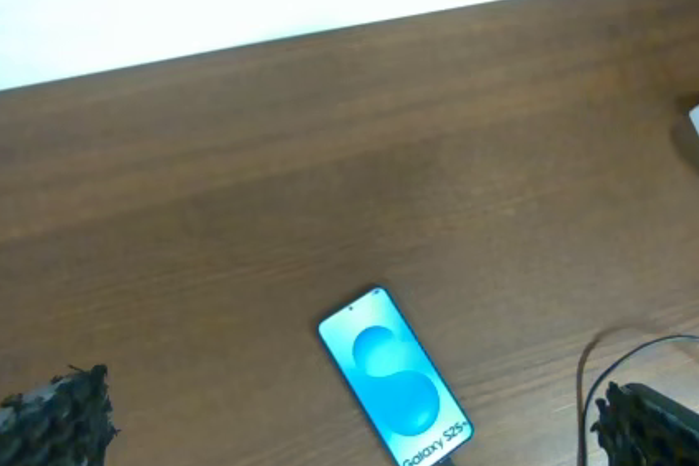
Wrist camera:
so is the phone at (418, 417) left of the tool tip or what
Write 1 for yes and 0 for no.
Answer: 0
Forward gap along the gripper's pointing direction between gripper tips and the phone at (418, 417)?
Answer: approx. 27.6 centimetres
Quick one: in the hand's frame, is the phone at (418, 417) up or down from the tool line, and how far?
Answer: 29.4 centimetres down
